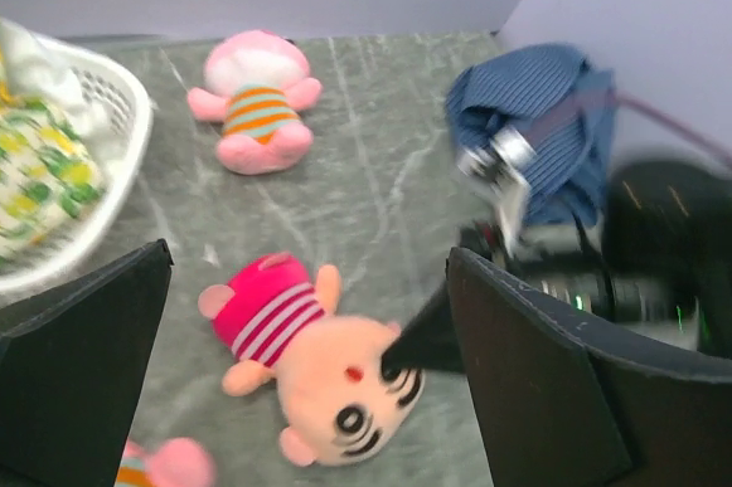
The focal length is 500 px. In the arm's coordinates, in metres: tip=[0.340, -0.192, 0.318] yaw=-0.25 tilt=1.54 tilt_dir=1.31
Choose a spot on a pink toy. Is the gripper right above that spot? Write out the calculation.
Pink toy: at (179, 471)
Going straight down, the gripper lands at: (190, 448)
Offset right in the picture ≈ -0.011 m
Offset up in the picture ≈ -0.027 m
Picture right, in the arm's axes = (cos(yaw), sin(yaw)) = (cos(-0.25), sin(-0.25)) = (0.969, -0.247)
Picture up, in the arm's axes = (-sin(yaw), cos(yaw)) = (0.247, 0.969)
Move = offset right × picture right + offset up × picture up = -0.011 × (0.969, -0.247) + (-0.027) × (0.247, 0.969) = (-0.017, -0.023) m
Target = tip + move = (0.340, -0.192) + (-0.017, -0.023) = (0.323, -0.215) m
Distance to move = √((-0.017)² + (-0.023)²) = 0.029 m
Lined up (within 0.02 m)? 0.029 ≥ 0.02, so no
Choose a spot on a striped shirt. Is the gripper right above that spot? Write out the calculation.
Striped shirt: at (260, 110)
Going straight down, the gripper lands at: (190, 448)
Offset right in the picture ≈ 0.006 m
Offset up in the picture ≈ 0.299 m
Picture right, in the arm's axes = (cos(yaw), sin(yaw)) = (cos(-0.25), sin(-0.25)) = (0.969, -0.247)
Picture up, in the arm's axes = (-sin(yaw), cos(yaw)) = (0.247, 0.969)
Move = offset right × picture right + offset up × picture up = 0.006 × (0.969, -0.247) + 0.299 × (0.247, 0.969) = (0.080, 0.288) m
Target = tip + move = (0.340, -0.192) + (0.080, 0.288) = (0.420, 0.096) m
Distance to move = √(0.080² + 0.288²) = 0.299 m
Lined up (within 0.02 m)? 0.299 ≥ 0.02, so no
